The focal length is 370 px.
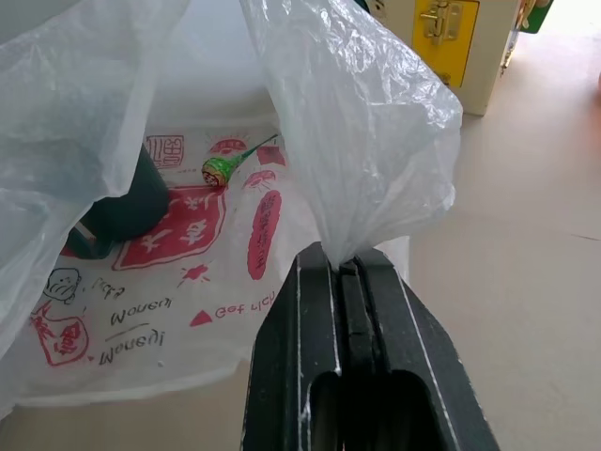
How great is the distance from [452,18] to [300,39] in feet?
0.770

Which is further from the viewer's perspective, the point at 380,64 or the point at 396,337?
the point at 380,64

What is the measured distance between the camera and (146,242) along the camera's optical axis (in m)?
0.263

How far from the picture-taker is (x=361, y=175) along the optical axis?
3.25 inches

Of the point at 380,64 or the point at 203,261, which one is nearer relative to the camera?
the point at 380,64

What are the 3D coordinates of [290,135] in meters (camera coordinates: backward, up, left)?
(-0.090, 0.022, 0.001)

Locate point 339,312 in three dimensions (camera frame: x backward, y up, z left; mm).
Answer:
(-67, -16, -8)

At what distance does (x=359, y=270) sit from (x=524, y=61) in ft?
1.277

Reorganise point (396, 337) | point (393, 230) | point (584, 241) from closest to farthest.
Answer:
point (396, 337), point (393, 230), point (584, 241)

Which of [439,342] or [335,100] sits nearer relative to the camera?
[439,342]

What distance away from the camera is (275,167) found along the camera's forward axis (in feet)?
0.840

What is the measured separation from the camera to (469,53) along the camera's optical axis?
0.936 ft

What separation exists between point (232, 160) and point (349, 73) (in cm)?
20.4

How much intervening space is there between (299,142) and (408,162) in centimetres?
2.6

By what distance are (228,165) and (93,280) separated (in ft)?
0.402

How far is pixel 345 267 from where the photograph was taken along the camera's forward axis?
0.079 meters

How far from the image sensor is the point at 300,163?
0.287 ft

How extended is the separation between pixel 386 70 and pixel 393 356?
76mm

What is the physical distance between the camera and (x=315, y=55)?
9.6cm

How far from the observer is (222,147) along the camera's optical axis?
30.2 centimetres

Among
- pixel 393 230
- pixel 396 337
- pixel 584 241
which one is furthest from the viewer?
pixel 584 241

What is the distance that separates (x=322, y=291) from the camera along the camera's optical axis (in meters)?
0.069

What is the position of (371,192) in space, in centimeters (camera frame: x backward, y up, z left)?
(-8.2, 0.8, -1.7)
